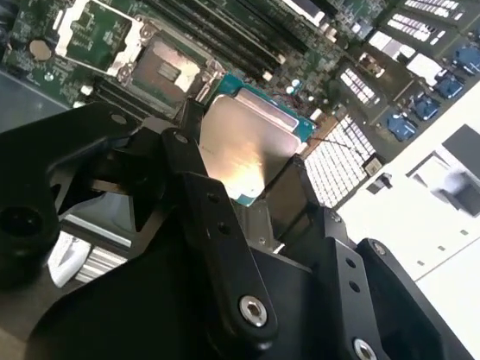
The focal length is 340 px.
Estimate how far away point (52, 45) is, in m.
0.330
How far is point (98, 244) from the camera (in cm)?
26.6
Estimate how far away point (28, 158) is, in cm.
7.4
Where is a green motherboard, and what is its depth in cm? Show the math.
Location: (195, 4)
Edge pixels: (11, 33), (368, 33)
Apparent size = 368 - 11 = 357 px
Real size ≈ 34.4 cm
Depth = focal length * real size / apparent size = 340 * 34.4 / 357 = 32.8 cm
